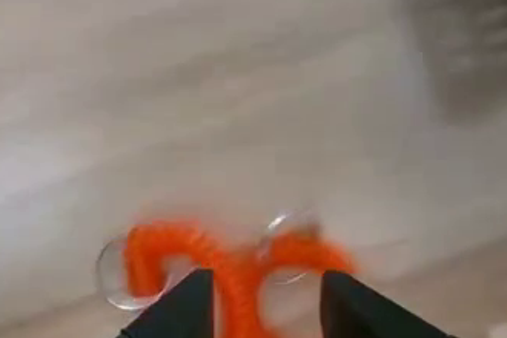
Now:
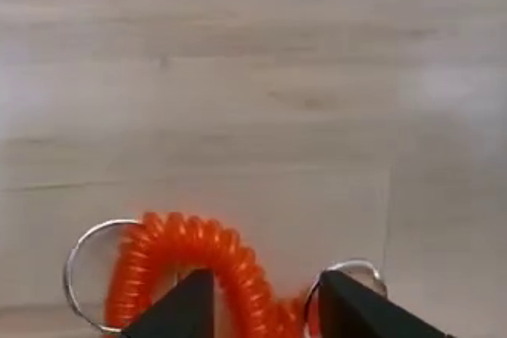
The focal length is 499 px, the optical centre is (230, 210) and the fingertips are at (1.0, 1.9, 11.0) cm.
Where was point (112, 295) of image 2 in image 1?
[129, 279]
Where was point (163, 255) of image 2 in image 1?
[159, 250]
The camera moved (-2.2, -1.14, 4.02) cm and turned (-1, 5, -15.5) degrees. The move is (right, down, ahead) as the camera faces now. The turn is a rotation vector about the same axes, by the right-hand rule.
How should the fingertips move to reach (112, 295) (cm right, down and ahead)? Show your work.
Same point in image 1: (129, 279)
Lens distortion: small
Without the rotation = (129, 279) rotated by (1, -5, 15.5) degrees = (69, 236)
Disparity in y = 236 - 295 = -59 px
Pixels from centre = 236 - 210 = 26 px
Depth = (focal length · move down - pixels from centre · move ahead) / disparity = (499 · (-1.14) - 26 · 4.02) / (-59) = (-568.86 - 104.52) / (-59) = -673.38 / (-59) = 11.4 cm
Right of the camera = (x - centre x) · depth / focal length = (112 - 230) · 11.4 / 499 = -2.7 cm
Down from the camera = (y - centre y) · depth / focal length = (295 - 210) · 11.4 / 499 = 1.9 cm
From the fingertips = (right, down, depth) - fingertips = (-2.7, 1.9, 11.4) - (1.0, 1.9, 11.0) = (-3.7, 0.0, 0.4) cm
Between the fingers? maybe
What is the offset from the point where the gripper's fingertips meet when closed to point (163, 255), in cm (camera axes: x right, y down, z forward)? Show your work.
Same point in image 1: (159, 250)
Lens distortion: small
Without the rotation = (159, 250) rotated by (1, -5, 15.5) degrees = (107, 215)
Disparity in x = 107 - 163 = -56 px
Pixels from centre = 107 - 230 = -123 px
Depth = (focal length · move right - pixels from centre · move ahead) / disparity = (499 · (-2.2) - (-123) · 4.02) / (-56) = (-1097.8 - (-494.46)) / (-56) = -603.34 / (-56) = 10.8 cm
Right of the camera = (x - centre x) · depth / focal length = (163 - 230) · 10.8 / 499 = -1.5 cm
Down from the camera = (y - centre y) · depth / focal length = (255 - 210) · 10.8 / 499 = 1.0 cm
From the fingertips = (right, down, depth) - fingertips = (-1.5, 1.0, 10.8) - (1.0, 1.9, 11.0) = (-2.5, -0.9, -0.2) cm
Between the fingers? maybe
